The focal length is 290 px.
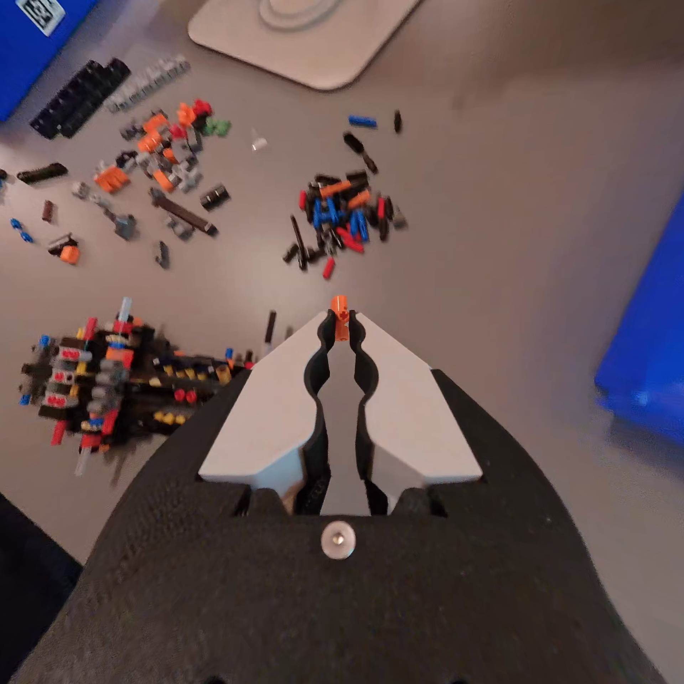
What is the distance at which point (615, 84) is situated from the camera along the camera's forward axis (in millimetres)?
205

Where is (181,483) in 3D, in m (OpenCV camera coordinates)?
(-0.035, 0.030, 0.062)

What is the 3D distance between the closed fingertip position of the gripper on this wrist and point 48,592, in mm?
294

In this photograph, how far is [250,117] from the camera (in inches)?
10.62

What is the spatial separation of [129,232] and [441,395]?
306 millimetres

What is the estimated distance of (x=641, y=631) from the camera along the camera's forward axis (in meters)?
0.14

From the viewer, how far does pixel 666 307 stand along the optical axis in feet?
0.42

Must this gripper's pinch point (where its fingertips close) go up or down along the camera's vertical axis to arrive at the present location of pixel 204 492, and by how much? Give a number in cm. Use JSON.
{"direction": "down", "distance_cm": 4.6}

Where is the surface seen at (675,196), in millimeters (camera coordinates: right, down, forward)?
(208, -91, 179)

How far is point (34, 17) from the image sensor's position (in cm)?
33.2

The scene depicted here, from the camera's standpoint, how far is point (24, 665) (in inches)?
1.60

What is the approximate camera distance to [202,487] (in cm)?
6.1

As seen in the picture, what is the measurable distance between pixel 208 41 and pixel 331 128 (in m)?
0.20

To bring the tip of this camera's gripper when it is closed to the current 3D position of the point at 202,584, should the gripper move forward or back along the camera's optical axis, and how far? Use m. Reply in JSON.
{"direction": "back", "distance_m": 0.108}

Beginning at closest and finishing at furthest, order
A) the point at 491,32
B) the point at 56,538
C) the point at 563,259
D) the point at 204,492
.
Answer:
the point at 204,492 < the point at 563,259 < the point at 56,538 < the point at 491,32

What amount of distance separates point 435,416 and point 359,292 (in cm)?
14.0

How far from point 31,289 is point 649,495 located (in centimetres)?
48.4

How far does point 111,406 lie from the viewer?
164mm

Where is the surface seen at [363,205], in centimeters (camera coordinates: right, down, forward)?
(1.7, -10.5, 22.0)

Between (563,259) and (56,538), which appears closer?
(563,259)

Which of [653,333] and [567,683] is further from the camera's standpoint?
[653,333]

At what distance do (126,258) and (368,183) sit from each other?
8.77 inches

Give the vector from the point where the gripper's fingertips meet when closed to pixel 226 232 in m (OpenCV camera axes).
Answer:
(-0.099, -0.077, 0.090)

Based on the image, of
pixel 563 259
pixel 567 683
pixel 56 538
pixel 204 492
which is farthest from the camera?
pixel 56 538

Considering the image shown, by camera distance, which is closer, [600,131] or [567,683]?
[567,683]

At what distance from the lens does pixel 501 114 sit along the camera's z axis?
21.8 centimetres

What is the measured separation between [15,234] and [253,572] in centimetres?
43.2
